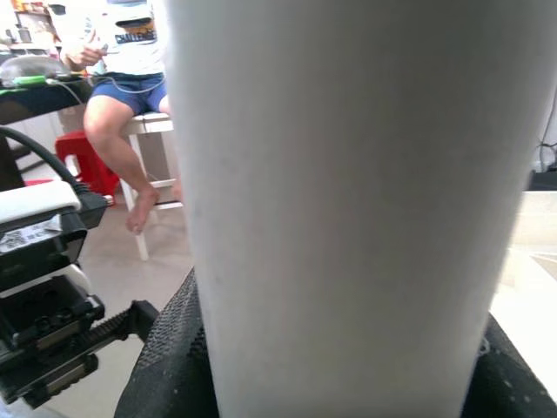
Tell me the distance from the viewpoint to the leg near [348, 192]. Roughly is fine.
It's 5 cm away.
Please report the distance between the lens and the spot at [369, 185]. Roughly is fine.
Around 5 cm.
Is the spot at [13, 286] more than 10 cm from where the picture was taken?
Yep
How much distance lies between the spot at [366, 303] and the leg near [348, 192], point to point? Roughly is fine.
2 cm or so.
